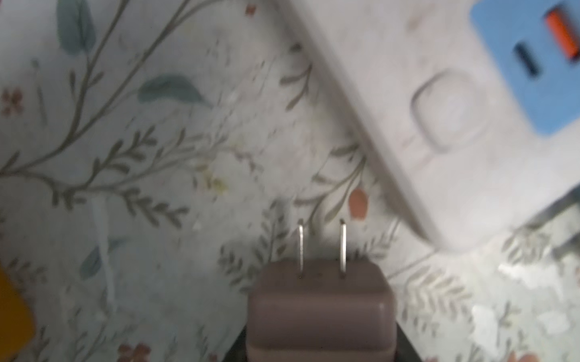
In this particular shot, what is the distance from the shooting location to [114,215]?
110 mm

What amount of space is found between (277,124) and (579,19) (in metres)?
0.084

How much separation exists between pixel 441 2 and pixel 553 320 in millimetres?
105

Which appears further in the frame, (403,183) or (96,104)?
(96,104)

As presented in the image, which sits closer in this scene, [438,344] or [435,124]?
[435,124]

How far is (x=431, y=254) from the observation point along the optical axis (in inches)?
3.57

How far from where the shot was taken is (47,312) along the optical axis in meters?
0.116

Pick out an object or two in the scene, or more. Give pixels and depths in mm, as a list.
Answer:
- mauve two-prong plug (320, 305): 73 mm
- white power strip (392, 64): 62 mm

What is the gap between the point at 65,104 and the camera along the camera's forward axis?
0.363 ft

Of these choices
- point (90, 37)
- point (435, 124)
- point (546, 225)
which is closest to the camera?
point (435, 124)

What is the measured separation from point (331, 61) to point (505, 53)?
4.1cm

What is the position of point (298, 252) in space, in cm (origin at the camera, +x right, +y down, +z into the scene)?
(0.3, 2.2, 8.9)

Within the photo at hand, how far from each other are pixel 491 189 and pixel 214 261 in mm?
91

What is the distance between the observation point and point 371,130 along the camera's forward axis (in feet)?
0.211

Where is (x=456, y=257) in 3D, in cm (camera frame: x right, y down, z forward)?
(5.9, 2.5, 8.9)

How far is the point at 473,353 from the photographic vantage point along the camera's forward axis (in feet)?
0.296

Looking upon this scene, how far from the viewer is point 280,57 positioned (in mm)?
96

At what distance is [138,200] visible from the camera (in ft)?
0.354
